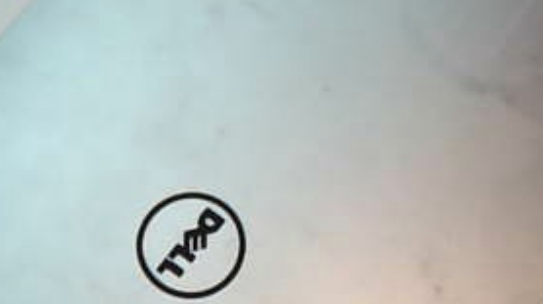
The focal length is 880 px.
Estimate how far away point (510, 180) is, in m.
0.322
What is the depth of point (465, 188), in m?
0.323
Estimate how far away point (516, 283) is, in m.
0.313
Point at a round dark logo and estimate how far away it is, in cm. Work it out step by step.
Position in the image: (190, 240)
Edge pixels: (137, 244), (245, 244)
Size in the image = 245 - 137 = 108 px
Real size ≈ 3.9 cm
Distance from the camera = focal length * real size / size in the image = 880 * 3.9 / 108 = 31.8 cm
